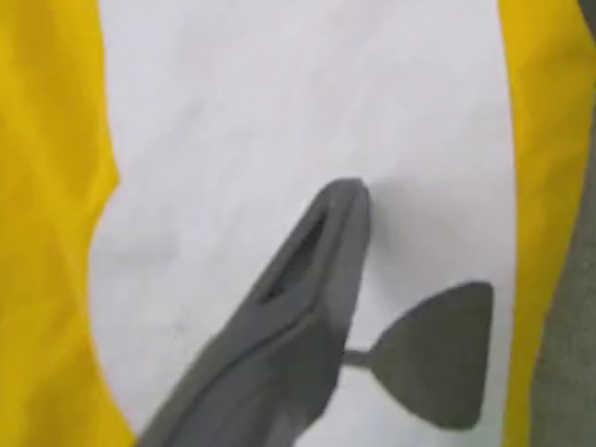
Is the spot at (491, 74) less than 6 centimetres away from where the picture was taken?
[A] Yes [B] No
[B] No
depth of the spot at (17, 163) relative to the spot at (456, 290), how much more
[A] 3.1 centimetres [B] 4.7 centimetres
[B] 4.7 centimetres
Need the farther of the spot at (397, 135) and the spot at (204, 168) from the camera.
[A] the spot at (397, 135) [B] the spot at (204, 168)
[B] the spot at (204, 168)
which one closer to camera, the spot at (516, 265) or the spot at (291, 76)?
[A] the spot at (516, 265) [B] the spot at (291, 76)
[A] the spot at (516, 265)
How far is the spot at (516, 265) to the spot at (491, 74)?
[A] 2.8 centimetres [B] 0.9 centimetres [C] 1.6 centimetres
[A] 2.8 centimetres
